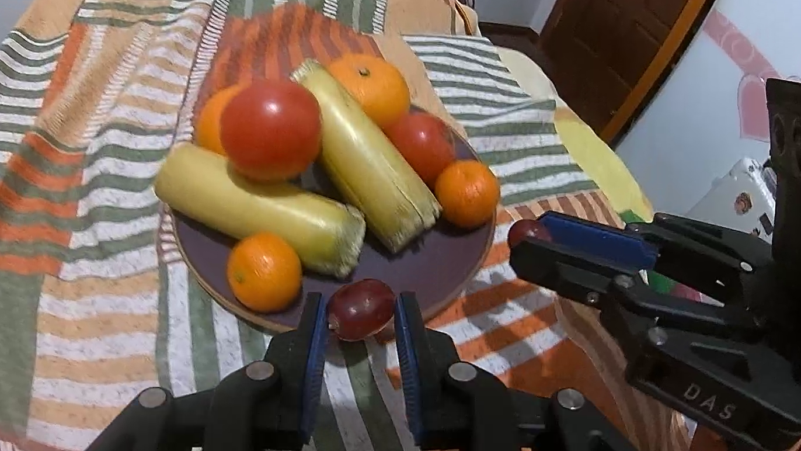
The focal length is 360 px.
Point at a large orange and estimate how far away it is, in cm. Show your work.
Position in the image: (263, 266)
Opposite edges: (249, 236), (280, 310)
Apparent span = sqrt((280 - 249)**2 + (310 - 236)**2) = 80 px
Physical span ~ 3.5 cm
Depth = focal length * physical span / apparent span = 360 * 3.5 / 80 = 15.8 cm
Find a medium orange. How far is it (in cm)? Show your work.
Position in the image: (467, 187)
Opposite edges: (457, 161), (479, 225)
Apparent span = sqrt((479 - 457)**2 + (225 - 161)**2) = 68 px
Physical span ~ 3.7 cm
Depth = focal length * physical span / apparent span = 360 * 3.7 / 68 = 19.6 cm
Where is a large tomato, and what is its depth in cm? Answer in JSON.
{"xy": [270, 126], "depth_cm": 14.2}
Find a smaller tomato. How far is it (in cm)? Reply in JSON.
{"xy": [422, 136], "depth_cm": 20.1}
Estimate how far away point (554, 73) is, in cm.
181.7
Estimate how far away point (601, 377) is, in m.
0.16
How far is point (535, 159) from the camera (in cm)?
28.7
